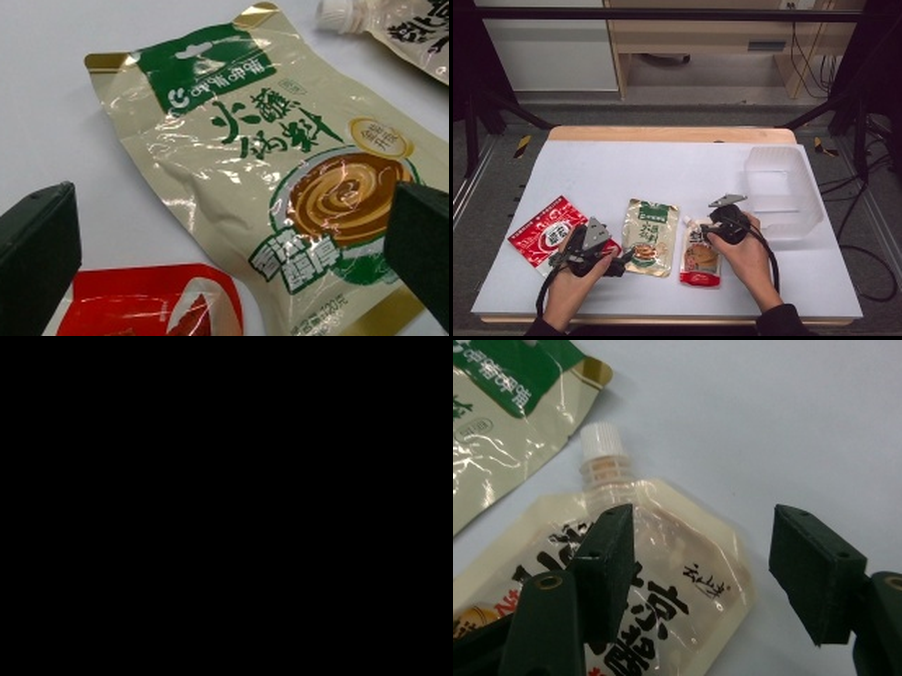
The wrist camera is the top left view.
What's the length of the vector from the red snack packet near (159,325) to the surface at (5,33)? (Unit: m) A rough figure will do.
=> Roughly 0.24 m in a straight line.
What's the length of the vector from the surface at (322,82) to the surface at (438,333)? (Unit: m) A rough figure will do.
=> Roughly 0.13 m in a straight line.
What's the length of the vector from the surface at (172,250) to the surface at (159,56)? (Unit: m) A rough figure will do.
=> Roughly 0.11 m in a straight line.
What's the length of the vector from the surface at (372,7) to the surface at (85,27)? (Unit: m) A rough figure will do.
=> Roughly 0.19 m in a straight line.
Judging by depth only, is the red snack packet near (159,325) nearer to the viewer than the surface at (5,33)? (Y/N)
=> Y
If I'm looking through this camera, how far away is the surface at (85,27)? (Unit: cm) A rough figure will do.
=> Somewhere near 25 cm.
